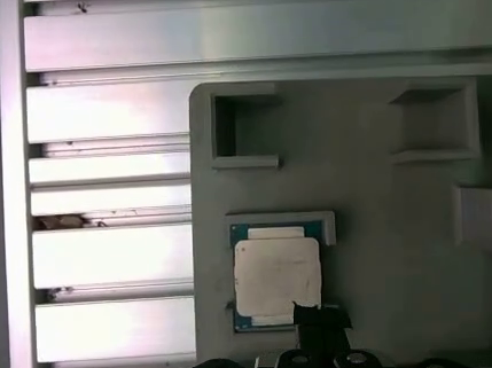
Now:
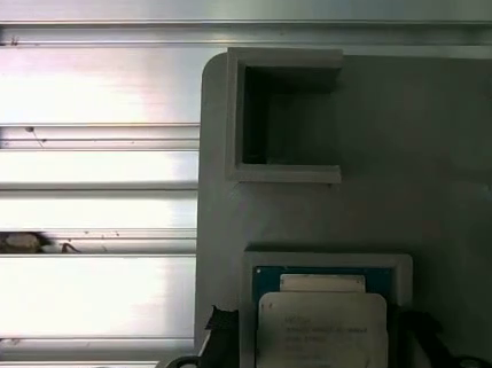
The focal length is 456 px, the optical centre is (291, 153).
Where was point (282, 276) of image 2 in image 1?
[249, 230]
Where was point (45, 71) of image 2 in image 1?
[79, 102]
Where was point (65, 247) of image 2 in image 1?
[99, 223]
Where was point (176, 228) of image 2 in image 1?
[176, 205]
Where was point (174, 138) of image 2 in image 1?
[172, 143]
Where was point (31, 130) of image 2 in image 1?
[70, 143]
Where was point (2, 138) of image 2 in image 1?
[51, 150]
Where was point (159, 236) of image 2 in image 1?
[165, 211]
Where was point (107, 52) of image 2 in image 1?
[121, 86]
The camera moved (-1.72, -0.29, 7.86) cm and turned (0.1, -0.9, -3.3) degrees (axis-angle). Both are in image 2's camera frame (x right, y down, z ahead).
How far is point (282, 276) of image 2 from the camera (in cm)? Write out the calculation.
Match in image 1: (249, 230)
Lens distortion: small
Without the rotation = (249, 230) rotated by (-0.1, 0.9, 3.3) degrees = (252, 228)
Disparity in y = 228 - 276 = -48 px
Pixels from centre = 228 - 153 = 75 px
Depth = (focal length * move down - pixels from centre * move ahead) / disparity = (456 * (-0.29) - 75 * 7.86) / (-48) = (-132.24 - 589.5) / (-48) = -721.74 / (-48) = 15.0 cm
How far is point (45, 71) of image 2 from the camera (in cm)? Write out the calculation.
Match in image 1: (79, 102)
Lens distortion: small
Without the rotation = (79, 102) rotated by (-0.1, 0.9, 3.3) degrees = (91, 91)
Disparity in x = 91 - 45 = 46 px
Pixels from centre = 91 - 291 = -200 px
Depth = (focal length * move right - pixels from centre * move ahead) / disparity = (456 * (-1.72) - (-200) * 7.86) / 46 = (-784.32 - (-1572)) / 46 = 787.68 / 46 = 17.1 cm
